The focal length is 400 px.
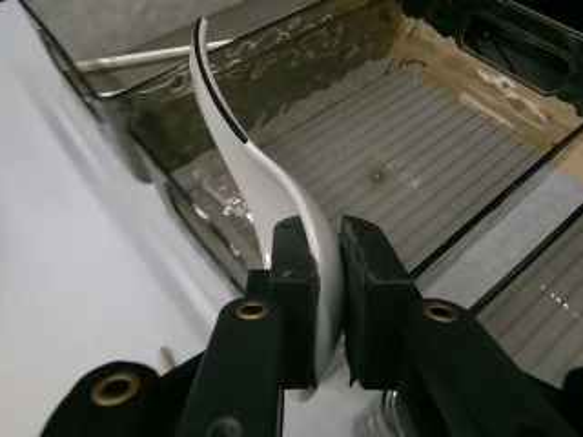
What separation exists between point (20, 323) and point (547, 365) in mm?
287

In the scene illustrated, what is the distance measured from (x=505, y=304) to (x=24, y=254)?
29.0cm

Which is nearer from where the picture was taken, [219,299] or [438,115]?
[219,299]

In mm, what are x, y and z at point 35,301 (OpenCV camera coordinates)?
(-149, 48, 226)

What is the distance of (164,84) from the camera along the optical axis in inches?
8.81

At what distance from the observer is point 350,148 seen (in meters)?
0.29

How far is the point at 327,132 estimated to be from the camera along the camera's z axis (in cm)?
30.0

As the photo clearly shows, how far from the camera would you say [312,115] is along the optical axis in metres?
0.31

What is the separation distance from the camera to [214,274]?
9.29 inches

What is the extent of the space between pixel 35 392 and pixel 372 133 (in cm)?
26.6

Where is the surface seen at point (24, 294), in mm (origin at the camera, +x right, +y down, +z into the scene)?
(-157, 45, 228)

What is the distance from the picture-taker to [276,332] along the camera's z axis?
6.3cm

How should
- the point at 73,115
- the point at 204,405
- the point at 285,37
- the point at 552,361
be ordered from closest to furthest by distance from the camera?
the point at 204,405, the point at 552,361, the point at 285,37, the point at 73,115

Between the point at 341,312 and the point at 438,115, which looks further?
the point at 438,115

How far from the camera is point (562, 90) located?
273mm

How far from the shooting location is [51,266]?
238 mm

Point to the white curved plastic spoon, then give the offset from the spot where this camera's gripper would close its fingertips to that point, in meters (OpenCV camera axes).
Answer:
(263, 182), offset (-0.014, -0.016, -0.005)

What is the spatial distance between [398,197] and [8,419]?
9.95 inches
